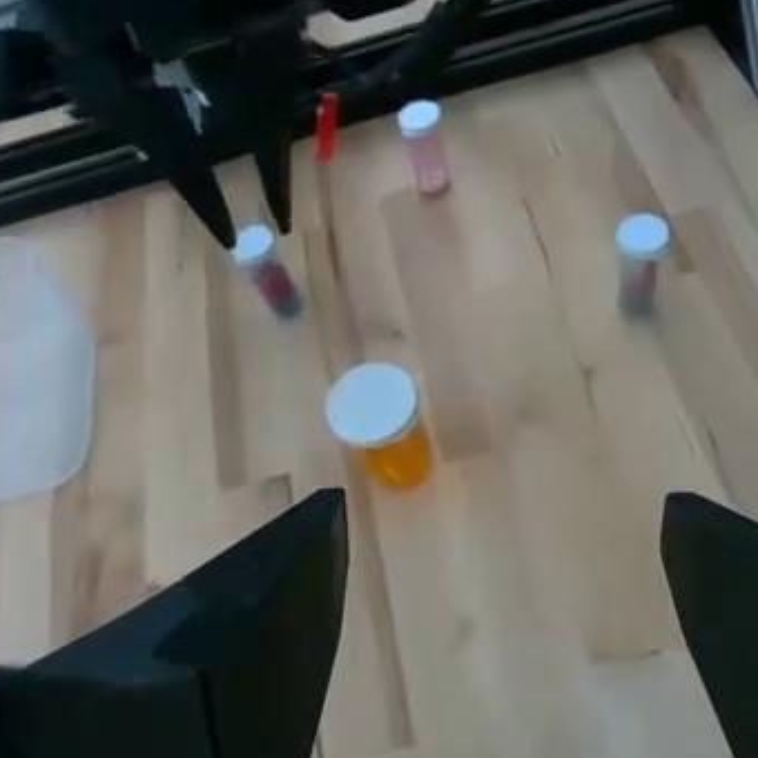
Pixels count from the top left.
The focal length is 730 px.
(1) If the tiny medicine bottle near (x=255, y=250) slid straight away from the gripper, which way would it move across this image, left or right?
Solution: Left.
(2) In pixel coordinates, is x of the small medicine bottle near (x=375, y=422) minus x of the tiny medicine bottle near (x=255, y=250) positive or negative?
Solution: Positive.
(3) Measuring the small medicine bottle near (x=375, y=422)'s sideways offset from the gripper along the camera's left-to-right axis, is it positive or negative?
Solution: Negative.
